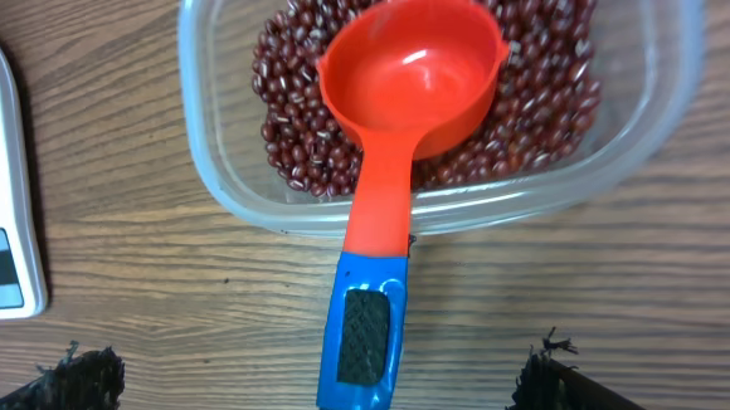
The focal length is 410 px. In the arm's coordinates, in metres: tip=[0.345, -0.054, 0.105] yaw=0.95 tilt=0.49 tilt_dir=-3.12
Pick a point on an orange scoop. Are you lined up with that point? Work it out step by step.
Orange scoop: at (412, 60)
Spot straight below the gripper: (347, 344)
Error right in the picture ≈ 0.009 m
Error up in the picture ≈ 0.100 m
Picture right, in the arm's axes = (cos(yaw), sin(yaw)) = (cos(0.95), sin(0.95)) = (0.582, 0.813)
Picture up, in the arm's axes = (-sin(yaw), cos(yaw)) = (-0.813, 0.582)
Move = error right × picture right + error up × picture up = 0.009 × (0.582, 0.813) + 0.100 × (-0.813, 0.582) = (-0.076, 0.066) m
New position = tip + move = (0.345, -0.054) + (-0.076, 0.066) = (0.269, 0.012) m
Length of the move = √((-0.076)² + 0.066²) = 0.101 m
Lined up (within 0.02 m)? 0.101 ≥ 0.02, so no
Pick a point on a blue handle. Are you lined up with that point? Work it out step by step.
Blue handle: at (368, 274)
Spot straight below the gripper: (347, 344)
Error right in the picture ≈ 0.004 m
Error up in the picture ≈ 0.019 m
Picture right, in the arm's axes = (cos(yaw), sin(yaw)) = (cos(0.95), sin(0.95)) = (0.582, 0.813)
Picture up, in the arm's axes = (-sin(yaw), cos(yaw)) = (-0.813, 0.582)
Move = error right × picture right + error up × picture up = 0.004 × (0.582, 0.813) + 0.019 × (-0.813, 0.582) = (-0.013, 0.014) m
New position = tip + move = (0.345, -0.054) + (-0.013, 0.014) = (0.332, -0.040) m
Length of the move = √((-0.013)² + 0.014²) = 0.019 m
Lined up (within 0.02 m)? 0.019 < 0.02, so yes
